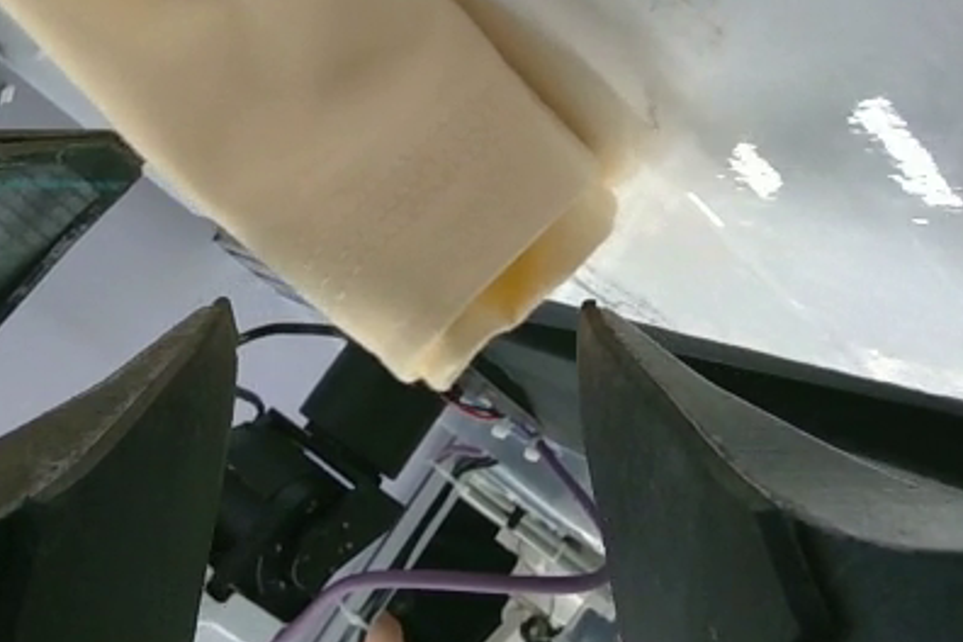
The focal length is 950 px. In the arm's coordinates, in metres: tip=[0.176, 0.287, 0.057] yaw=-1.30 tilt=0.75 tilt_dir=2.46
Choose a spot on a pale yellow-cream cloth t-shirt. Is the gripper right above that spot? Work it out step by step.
Pale yellow-cream cloth t-shirt: at (278, 59)
Going straight down, the gripper lands at: (573, 97)
Error right in the image ≈ -0.040 m
Error up in the image ≈ 0.009 m
Image right, in the arm's axes = (cos(yaw), sin(yaw)) = (cos(-1.30), sin(-1.30)) = (0.267, -0.964)
Image up, in the arm's axes = (-sin(yaw), cos(yaw)) = (0.964, 0.267)
Move = error right · image right + error up · image up = -0.040 · (0.267, -0.964) + 0.009 · (0.964, 0.267) = (-0.002, 0.041) m
New position = tip + move = (0.176, 0.287) + (-0.002, 0.041) = (0.174, 0.328) m
Length of the move = √((-0.002)² + 0.041²) = 0.041 m
Lined up (within 0.02 m)? 0.041 ≥ 0.02, so no
